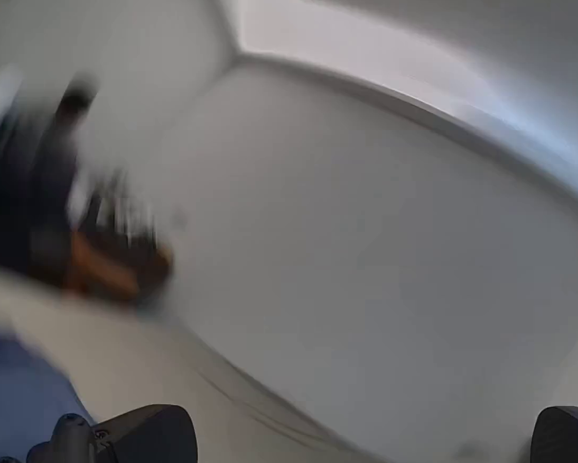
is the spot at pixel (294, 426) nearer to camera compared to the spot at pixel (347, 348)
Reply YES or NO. YES
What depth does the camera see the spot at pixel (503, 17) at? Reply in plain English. Somewhere near 1.06 m.
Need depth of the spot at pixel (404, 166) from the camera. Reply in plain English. Roughly 1.61 m from the viewpoint.
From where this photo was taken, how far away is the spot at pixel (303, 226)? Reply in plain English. It's 1.67 m away.
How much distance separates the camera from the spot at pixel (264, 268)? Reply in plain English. The camera is 1.66 m from the spot at pixel (264, 268).
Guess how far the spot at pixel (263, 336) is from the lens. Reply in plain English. 1.53 m from the camera.
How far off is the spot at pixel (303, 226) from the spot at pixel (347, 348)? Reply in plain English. Close to 0.70 m.
